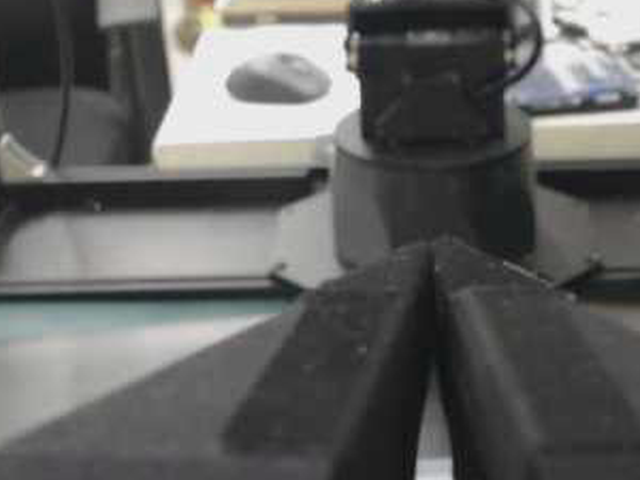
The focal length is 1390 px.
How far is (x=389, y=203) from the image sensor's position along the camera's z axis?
685 mm

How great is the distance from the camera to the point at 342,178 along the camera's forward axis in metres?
0.711

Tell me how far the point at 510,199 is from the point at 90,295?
22.8 cm

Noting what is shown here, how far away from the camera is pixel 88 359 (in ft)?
2.229

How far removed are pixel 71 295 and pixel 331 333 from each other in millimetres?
641

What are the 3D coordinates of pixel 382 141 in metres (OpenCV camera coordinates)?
(0.031, -0.048, 0.683)

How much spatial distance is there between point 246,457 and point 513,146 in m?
0.609

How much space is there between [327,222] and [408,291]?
0.642m

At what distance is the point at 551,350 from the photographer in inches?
4.38

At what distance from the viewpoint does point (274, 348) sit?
0.114m

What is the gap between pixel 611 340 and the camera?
11.4 cm

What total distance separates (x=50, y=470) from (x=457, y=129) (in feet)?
1.959

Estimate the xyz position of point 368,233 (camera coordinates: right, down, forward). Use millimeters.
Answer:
(24, -3, 701)

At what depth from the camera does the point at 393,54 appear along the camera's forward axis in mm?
654

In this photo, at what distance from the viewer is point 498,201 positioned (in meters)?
0.692

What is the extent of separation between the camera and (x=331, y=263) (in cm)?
70.9

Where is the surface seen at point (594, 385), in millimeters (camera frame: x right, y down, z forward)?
(20, 11, 102)
